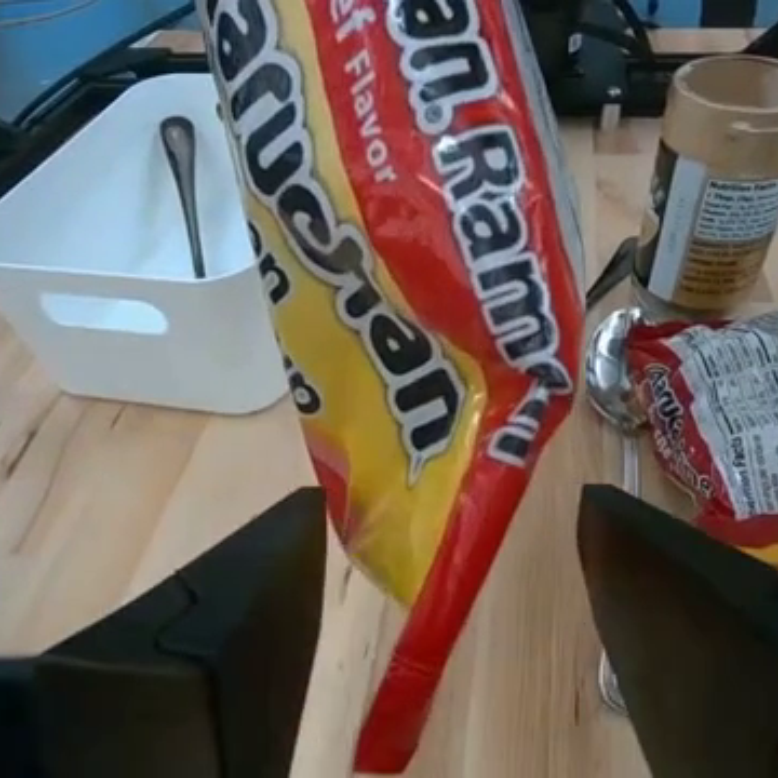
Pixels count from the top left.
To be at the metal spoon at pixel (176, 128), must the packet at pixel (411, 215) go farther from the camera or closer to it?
Farther
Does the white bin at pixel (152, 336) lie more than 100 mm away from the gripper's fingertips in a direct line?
Yes
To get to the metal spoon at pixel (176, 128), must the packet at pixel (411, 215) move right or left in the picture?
Left
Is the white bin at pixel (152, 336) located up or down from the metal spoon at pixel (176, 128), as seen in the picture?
Down
